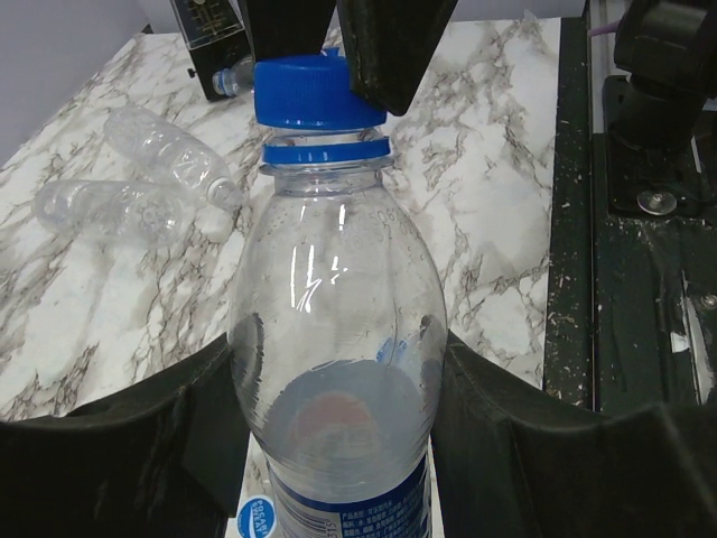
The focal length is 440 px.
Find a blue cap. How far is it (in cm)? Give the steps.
Position in the image: (303, 92)
Edges: (320, 55), (320, 129)
Span in the image = 129 - 55 = 74 px
Real span ~ 1.5 cm
Distance = focal length * real span / span in the image = 440 * 1.5 / 74 = 8.9 cm
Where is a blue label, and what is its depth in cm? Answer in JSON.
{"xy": [258, 516], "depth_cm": 27.6}
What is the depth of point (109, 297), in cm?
42.5
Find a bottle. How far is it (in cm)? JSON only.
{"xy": [170, 156], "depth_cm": 44.6}
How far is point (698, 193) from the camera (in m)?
0.37
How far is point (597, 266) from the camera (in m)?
0.36
